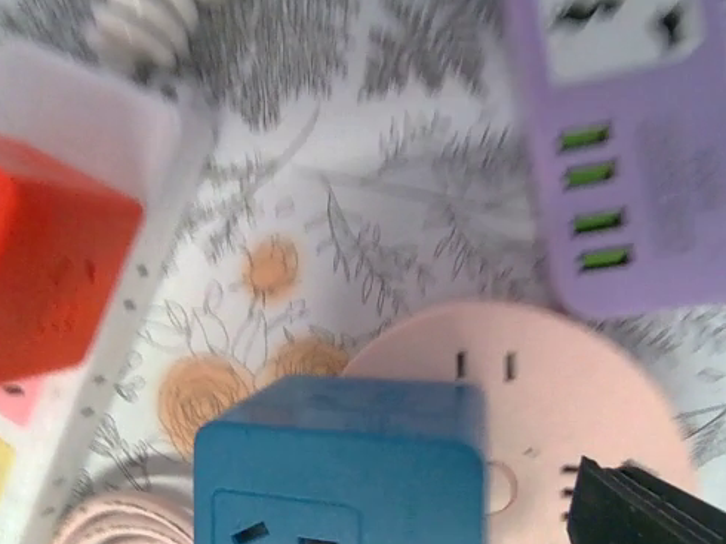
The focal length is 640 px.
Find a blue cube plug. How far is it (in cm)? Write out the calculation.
Position in the image: (338, 501)
Opposite edges: (196, 505), (485, 505)
Span in the image = 485 - 196 = 289 px
Real span: about 5.7 cm
Distance = focal length * real span / span in the image = 640 * 5.7 / 289 = 12.6 cm
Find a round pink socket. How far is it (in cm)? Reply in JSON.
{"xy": [554, 397], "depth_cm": 16.7}
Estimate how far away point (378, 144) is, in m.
0.207
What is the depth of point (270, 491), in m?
0.127
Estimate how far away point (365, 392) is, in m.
0.160
